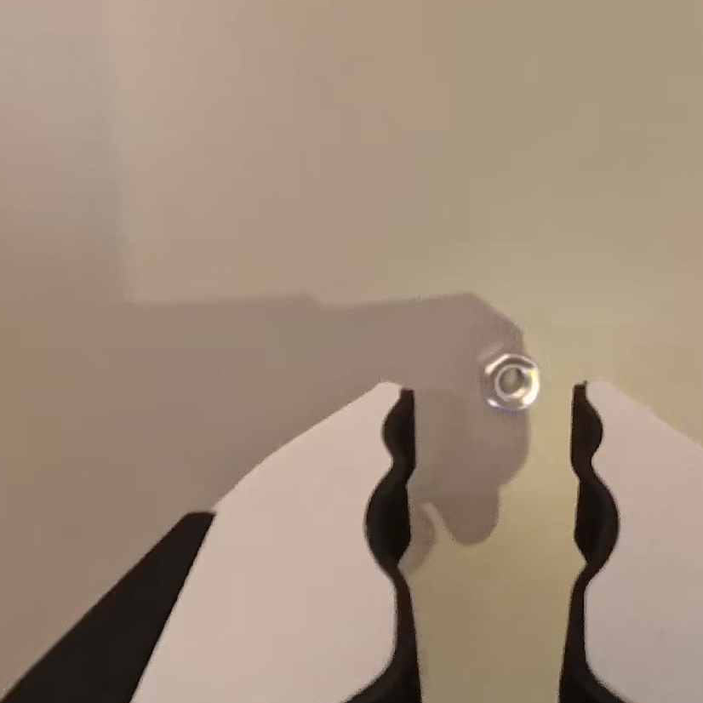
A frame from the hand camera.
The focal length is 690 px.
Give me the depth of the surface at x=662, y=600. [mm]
Its depth is about 71 mm.

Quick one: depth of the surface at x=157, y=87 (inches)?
Its depth is about 6.2 in.

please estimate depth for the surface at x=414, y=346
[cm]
16.4 cm.

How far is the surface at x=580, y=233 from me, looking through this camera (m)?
0.160 m, roughly.

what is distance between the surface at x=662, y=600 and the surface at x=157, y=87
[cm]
About 13.7 cm, straight-line.

